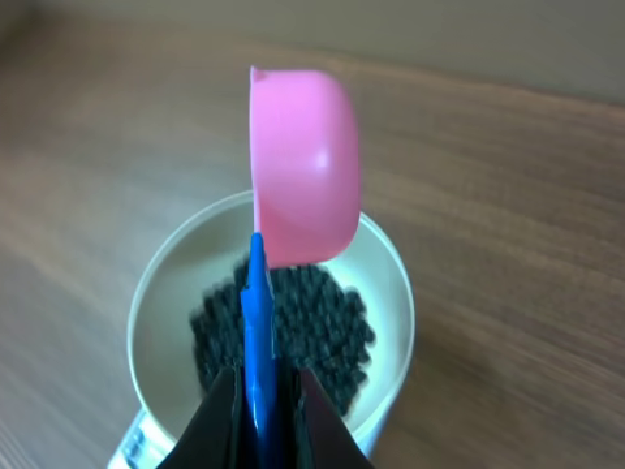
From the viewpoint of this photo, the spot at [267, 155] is 12.6 centimeters away.
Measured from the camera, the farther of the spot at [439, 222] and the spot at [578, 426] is the spot at [439, 222].
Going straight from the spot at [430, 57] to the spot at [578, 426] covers 34.6 centimeters.
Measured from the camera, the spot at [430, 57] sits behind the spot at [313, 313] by 15.5 centimeters.
